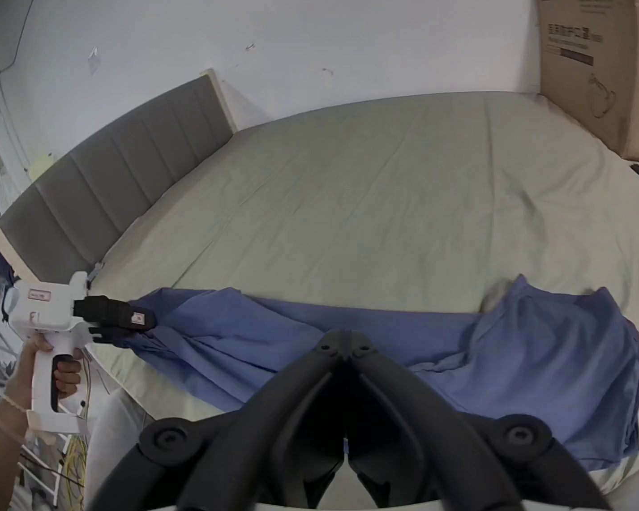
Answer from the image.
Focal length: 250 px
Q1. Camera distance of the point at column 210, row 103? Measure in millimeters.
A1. That's 1039 millimeters.

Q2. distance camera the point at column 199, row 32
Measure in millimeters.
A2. That's 863 millimeters.

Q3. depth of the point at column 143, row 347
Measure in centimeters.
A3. 30.3 centimeters, roughly.

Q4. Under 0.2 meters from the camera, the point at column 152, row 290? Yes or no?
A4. no

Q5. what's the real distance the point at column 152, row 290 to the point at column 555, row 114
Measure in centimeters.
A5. Approximately 118.7 centimeters.

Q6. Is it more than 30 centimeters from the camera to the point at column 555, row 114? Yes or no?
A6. yes

